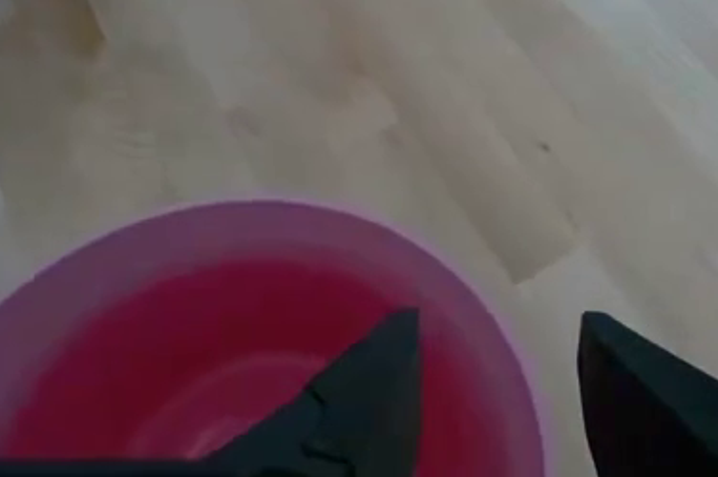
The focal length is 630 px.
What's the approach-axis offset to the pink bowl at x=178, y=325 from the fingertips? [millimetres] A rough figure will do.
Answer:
Around 73mm
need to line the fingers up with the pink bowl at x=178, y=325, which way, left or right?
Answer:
Left
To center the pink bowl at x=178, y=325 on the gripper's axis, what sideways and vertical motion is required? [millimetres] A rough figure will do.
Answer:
Left: 90mm and down: 38mm
